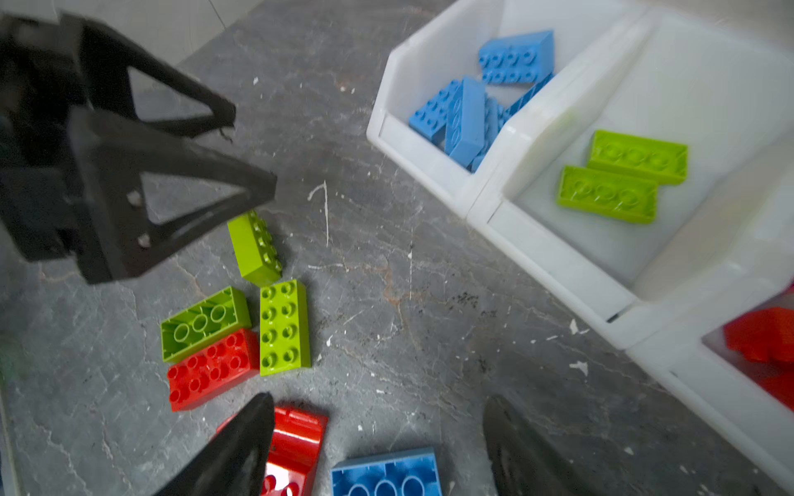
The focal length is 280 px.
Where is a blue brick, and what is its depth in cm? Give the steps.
Pixel: (387, 476)
Opposite edges: (331, 471), (437, 471)
Apparent size = 437 − 331 = 106 px
True size ≈ 6.4 cm
Distance from the camera = focal length × true size / apparent size = 280 × 6.4 / 106 = 16.9 cm
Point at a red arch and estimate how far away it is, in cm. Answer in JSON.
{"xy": [296, 442], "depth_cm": 18.8}
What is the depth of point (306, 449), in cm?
18.7
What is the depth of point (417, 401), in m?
0.195
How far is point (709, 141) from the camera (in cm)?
20.7
